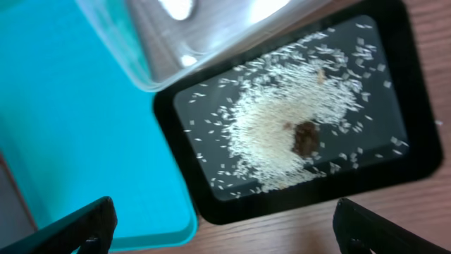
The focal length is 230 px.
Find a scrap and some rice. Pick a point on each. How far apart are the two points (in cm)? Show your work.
Scrap: at (305, 138), depth ~ 26.0 cm
Rice: at (282, 134), depth ~ 28.2 cm
Offset across the image ~ 2.1 cm
Depth offset = 28.2 - 26.0 = 2.2 cm
Straight-line distance = sqrt(offset across the image**2 + depth offset**2) = sqrt(2.1**2 + 2.2**2) = 3.0 cm
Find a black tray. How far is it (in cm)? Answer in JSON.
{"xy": [416, 169], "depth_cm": 24.2}
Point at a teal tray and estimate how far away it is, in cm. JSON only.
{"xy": [70, 127], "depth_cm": 35.0}
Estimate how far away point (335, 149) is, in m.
0.276
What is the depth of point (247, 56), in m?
0.270
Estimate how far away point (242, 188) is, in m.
0.316
